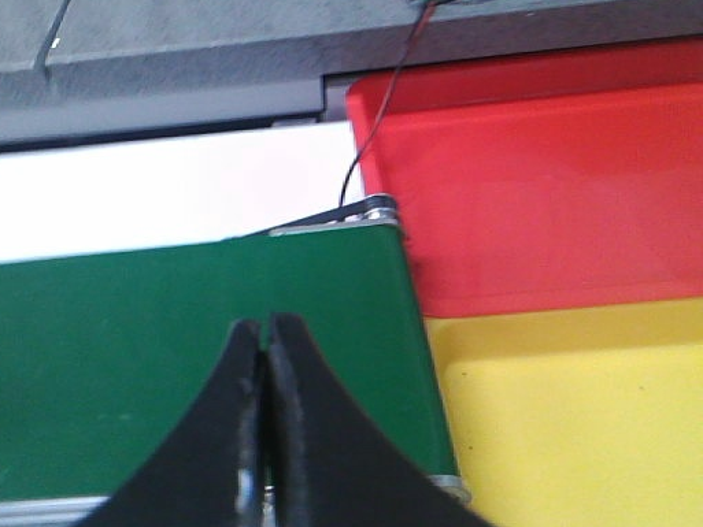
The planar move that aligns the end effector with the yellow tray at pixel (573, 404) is 168 millimetres to the right and 170 millimetres down.
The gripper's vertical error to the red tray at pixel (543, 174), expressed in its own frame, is 96 millimetres down.
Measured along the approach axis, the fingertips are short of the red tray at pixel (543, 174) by 371 millimetres.
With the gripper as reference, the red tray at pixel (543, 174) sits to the right.
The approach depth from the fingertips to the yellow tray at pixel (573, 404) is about 203 millimetres.
